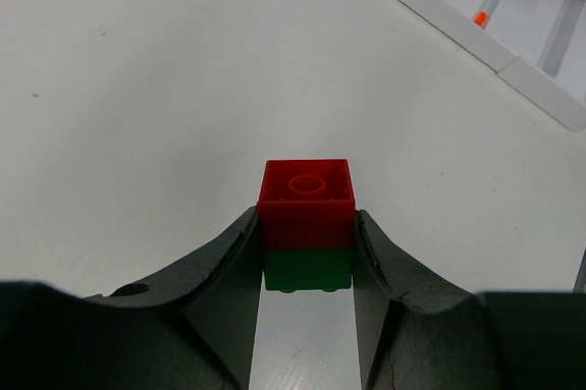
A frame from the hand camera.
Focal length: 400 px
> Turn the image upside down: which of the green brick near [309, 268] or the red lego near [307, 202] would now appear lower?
the red lego
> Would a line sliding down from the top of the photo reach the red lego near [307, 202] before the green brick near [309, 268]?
yes
